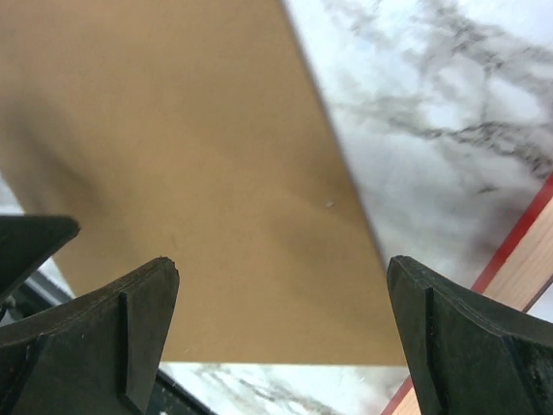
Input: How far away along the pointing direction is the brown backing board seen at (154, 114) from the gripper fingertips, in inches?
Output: Looks like 4 inches.
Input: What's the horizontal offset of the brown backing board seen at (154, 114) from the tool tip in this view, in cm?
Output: It comes to 8 centimeters left.
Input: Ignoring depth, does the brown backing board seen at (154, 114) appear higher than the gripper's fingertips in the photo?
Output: Yes.
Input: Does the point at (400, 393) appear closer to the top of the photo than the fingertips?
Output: No.
